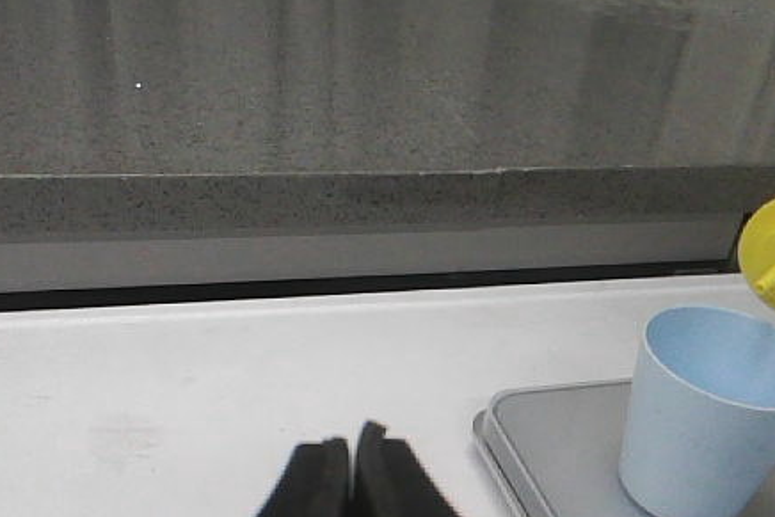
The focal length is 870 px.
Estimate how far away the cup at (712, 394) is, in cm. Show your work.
Real span ≈ 10.0 cm
Edge pixels: (641, 505), (761, 320)
Apparent span = √((761 − 641)² + (505 − 320)²) = 221 px
Depth = focal length × real span ÷ apparent span = 870 × 10.0 ÷ 221 = 39.4 cm
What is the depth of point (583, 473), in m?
0.433
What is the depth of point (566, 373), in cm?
56.1
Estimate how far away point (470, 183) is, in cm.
58.5
